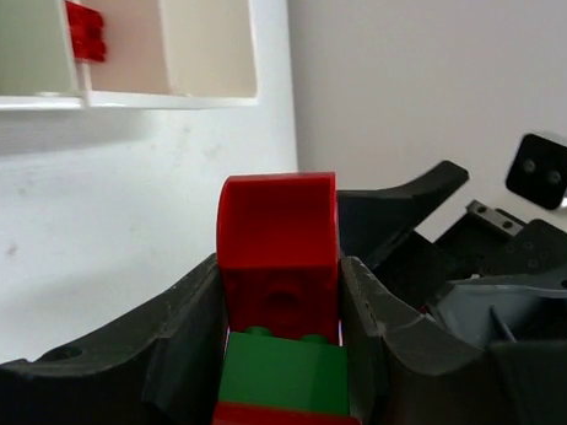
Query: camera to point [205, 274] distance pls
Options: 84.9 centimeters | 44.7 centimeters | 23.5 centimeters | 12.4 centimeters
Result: 12.4 centimeters
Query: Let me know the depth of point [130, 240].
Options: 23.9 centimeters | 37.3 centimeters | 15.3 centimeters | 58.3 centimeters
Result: 37.3 centimeters
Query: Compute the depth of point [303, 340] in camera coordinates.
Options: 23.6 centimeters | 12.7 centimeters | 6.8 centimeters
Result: 12.7 centimeters
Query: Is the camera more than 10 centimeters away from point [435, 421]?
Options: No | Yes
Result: No
